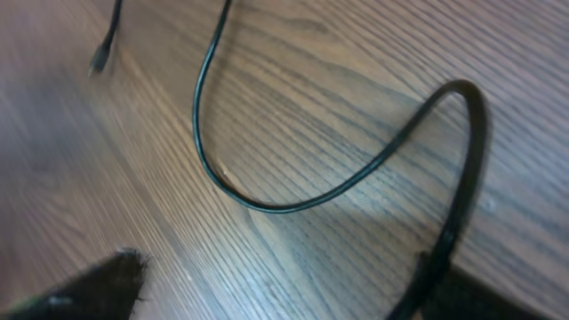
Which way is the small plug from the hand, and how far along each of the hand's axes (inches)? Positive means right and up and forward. (-6.6, 2.0, 8.3)
